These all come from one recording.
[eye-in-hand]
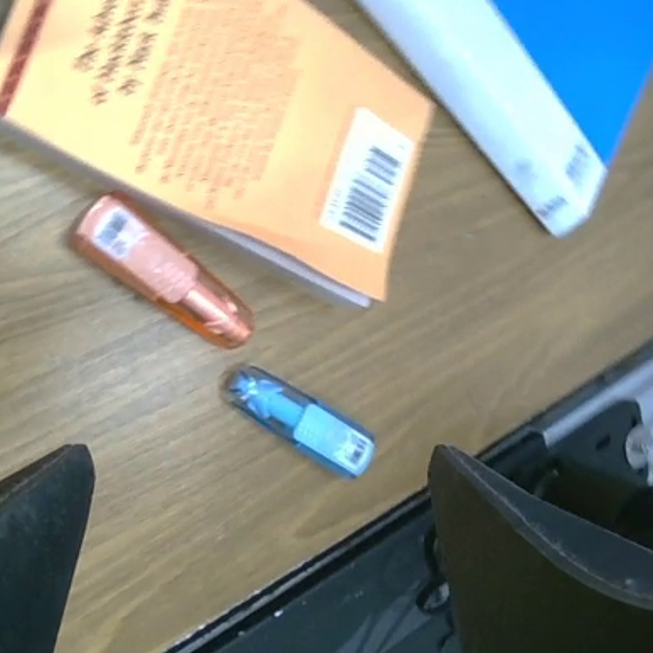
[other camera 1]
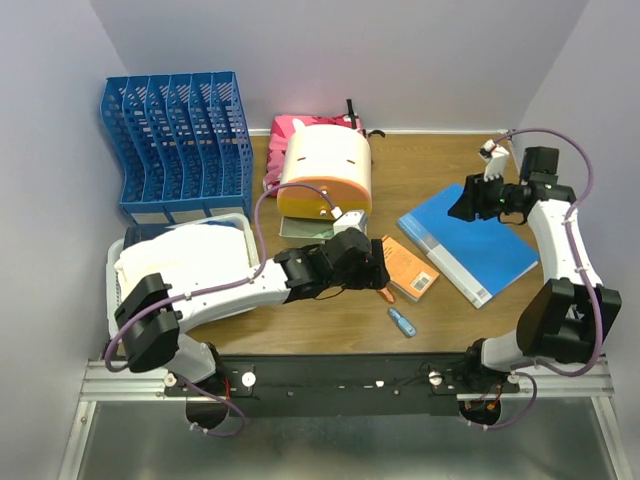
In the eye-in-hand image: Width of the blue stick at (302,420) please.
2.4 cm
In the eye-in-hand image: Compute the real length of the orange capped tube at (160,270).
8.5 cm
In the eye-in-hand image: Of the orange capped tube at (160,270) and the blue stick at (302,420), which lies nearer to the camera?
The orange capped tube
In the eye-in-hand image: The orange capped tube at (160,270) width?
2.5 cm
